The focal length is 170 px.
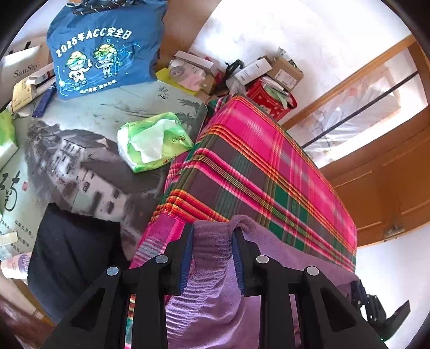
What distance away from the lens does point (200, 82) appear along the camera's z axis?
848 mm

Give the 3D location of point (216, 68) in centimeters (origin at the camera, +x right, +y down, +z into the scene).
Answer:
(1.3, -82.4, 97.0)

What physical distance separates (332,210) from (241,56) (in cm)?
109.2

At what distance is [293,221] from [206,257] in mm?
236

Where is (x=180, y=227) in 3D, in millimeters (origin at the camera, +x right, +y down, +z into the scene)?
(-39, 49, 180)

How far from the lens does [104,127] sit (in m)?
0.287

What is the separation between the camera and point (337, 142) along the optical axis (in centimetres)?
138.1

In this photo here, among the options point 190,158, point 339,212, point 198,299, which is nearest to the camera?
point 198,299

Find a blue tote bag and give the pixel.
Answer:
(105, 48)

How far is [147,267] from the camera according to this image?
0.068 metres

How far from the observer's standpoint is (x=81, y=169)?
0.788 ft

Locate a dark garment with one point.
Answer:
(72, 246)

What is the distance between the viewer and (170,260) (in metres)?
0.075

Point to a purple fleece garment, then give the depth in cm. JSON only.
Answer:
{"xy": [207, 308], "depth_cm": 11.9}

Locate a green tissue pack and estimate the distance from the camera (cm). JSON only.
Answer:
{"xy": [153, 142], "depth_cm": 28.7}

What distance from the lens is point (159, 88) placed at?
40.1 cm

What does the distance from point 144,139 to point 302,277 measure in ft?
0.996

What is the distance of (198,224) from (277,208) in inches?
7.71

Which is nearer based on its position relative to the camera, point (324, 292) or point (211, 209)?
point (324, 292)

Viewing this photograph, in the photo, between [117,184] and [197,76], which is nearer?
[117,184]

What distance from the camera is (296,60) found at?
0.771 meters

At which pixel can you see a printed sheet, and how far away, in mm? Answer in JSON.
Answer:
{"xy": [80, 160], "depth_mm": 242}
